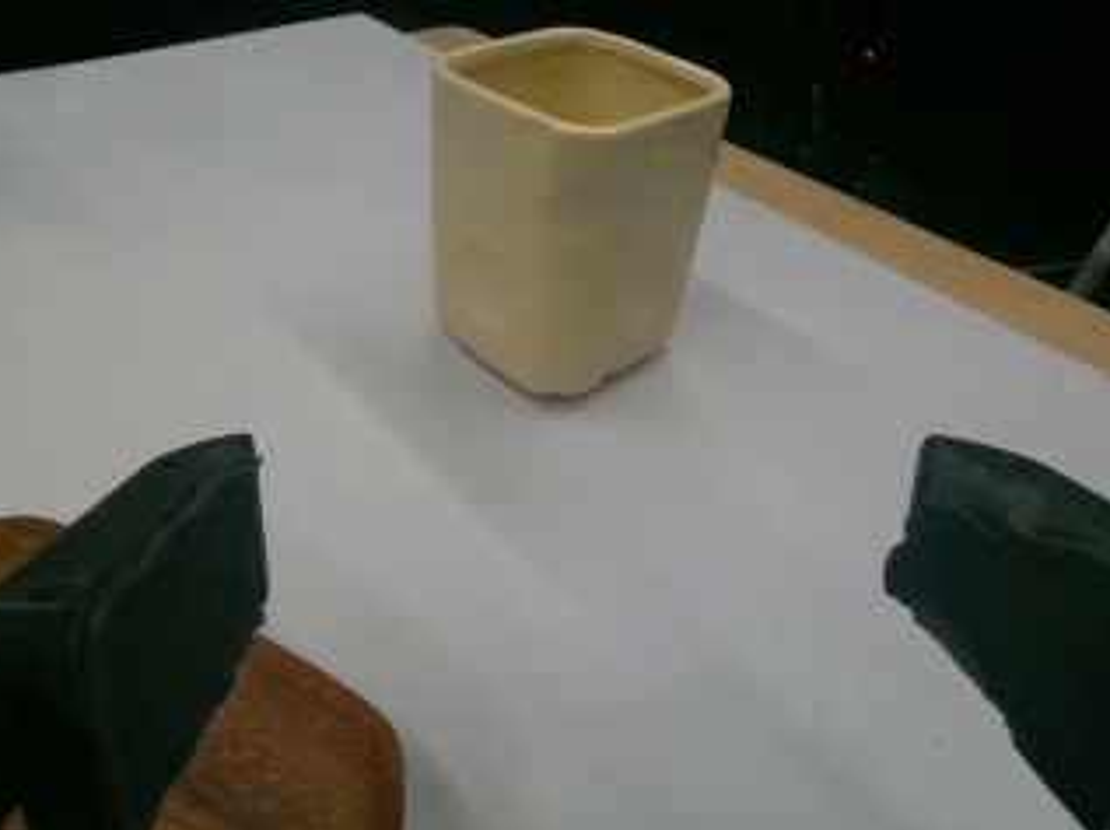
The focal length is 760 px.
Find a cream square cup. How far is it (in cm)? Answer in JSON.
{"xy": [558, 288], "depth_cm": 25.5}
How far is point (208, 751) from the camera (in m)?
0.150
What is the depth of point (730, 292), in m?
0.363
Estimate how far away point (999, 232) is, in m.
1.599
